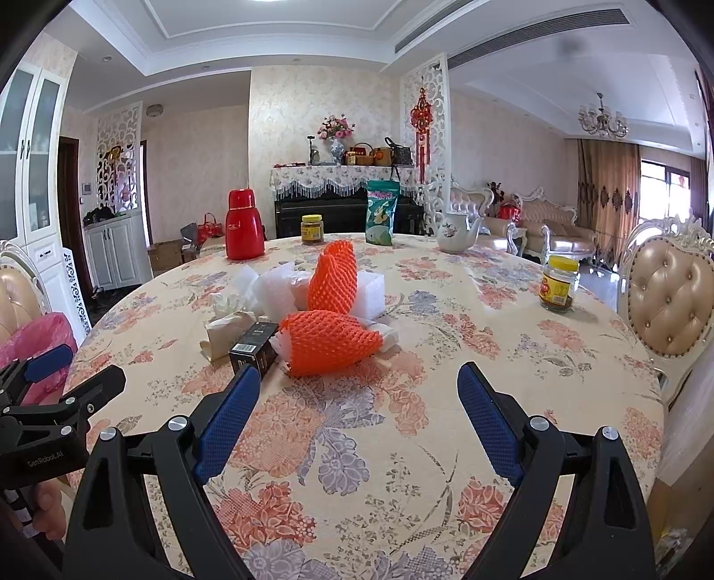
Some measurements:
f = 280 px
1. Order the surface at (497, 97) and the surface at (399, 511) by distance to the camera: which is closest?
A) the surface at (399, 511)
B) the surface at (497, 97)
A)
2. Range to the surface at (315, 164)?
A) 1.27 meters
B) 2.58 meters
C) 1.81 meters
B)
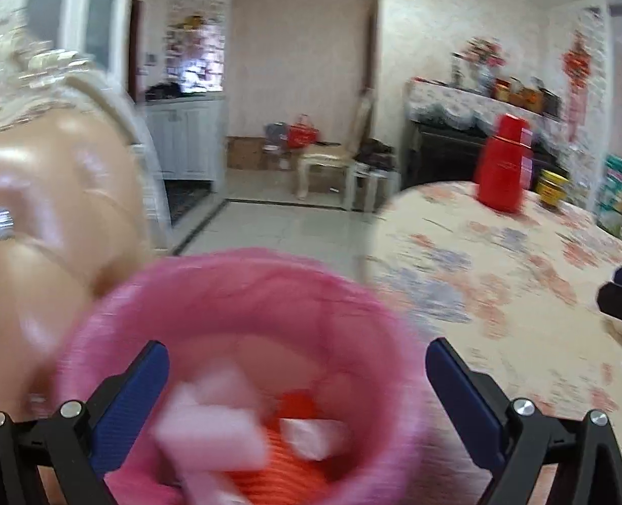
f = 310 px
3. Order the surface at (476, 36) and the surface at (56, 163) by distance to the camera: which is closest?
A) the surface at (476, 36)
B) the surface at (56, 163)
B)
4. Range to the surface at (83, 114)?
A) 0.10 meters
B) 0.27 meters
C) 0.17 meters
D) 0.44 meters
B)
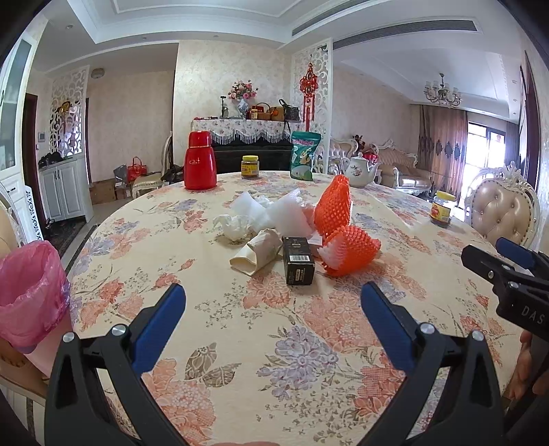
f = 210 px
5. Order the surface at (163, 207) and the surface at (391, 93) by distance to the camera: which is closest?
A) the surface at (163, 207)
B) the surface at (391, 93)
A)
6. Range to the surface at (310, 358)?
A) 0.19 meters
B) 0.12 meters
A)
